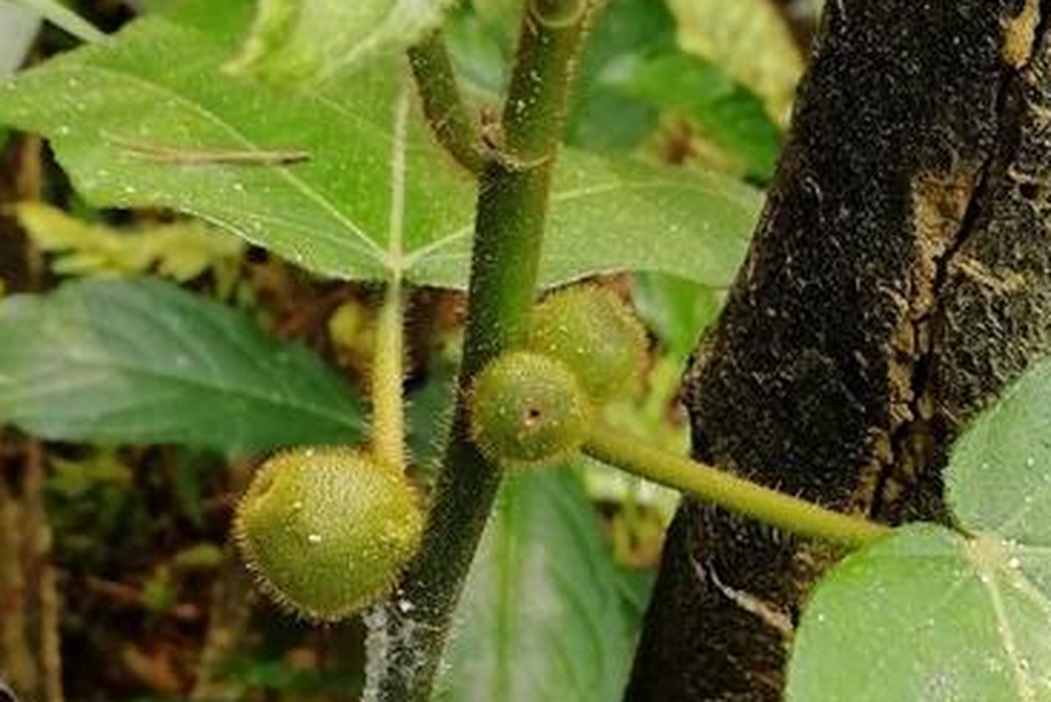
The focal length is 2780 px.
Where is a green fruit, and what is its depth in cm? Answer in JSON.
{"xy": [327, 528], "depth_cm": 21.1}
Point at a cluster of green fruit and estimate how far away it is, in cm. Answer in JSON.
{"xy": [379, 508], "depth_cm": 21.3}
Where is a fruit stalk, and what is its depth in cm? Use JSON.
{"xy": [433, 571], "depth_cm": 22.1}
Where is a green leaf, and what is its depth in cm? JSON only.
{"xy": [339, 159], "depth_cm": 27.3}
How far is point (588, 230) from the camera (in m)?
0.273
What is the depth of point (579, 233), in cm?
27.2
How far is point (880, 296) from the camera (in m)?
0.236
